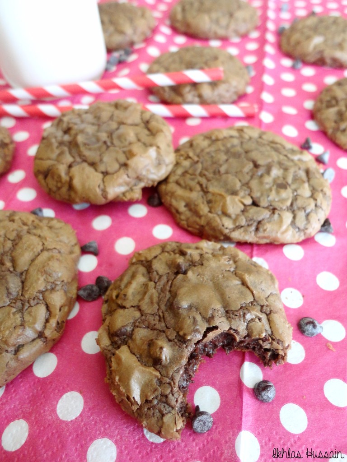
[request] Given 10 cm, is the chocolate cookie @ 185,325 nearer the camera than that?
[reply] No
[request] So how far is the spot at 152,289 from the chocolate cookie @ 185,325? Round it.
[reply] Around 2 cm, point to point.
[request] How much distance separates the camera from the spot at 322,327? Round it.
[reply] It's about 21 cm away.
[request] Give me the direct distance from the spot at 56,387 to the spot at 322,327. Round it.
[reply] roughly 11 cm
